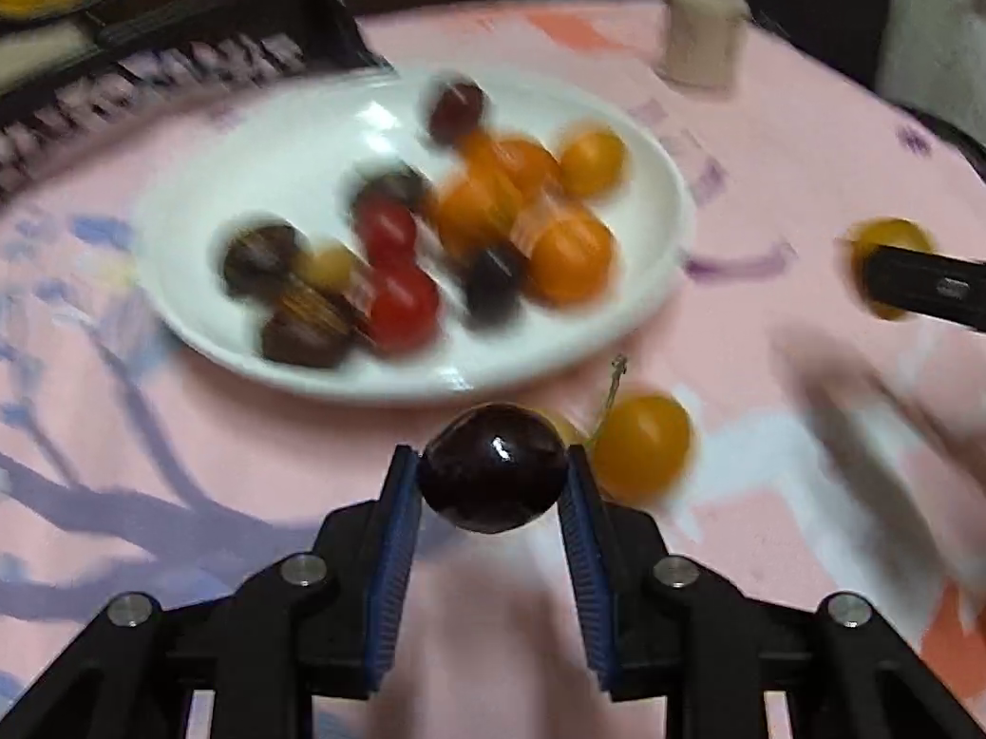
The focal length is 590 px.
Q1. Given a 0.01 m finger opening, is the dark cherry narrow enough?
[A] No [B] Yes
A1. A

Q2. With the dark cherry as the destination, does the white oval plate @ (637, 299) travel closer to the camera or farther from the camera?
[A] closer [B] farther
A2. A

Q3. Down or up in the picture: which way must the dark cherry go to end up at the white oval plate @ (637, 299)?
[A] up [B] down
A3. A

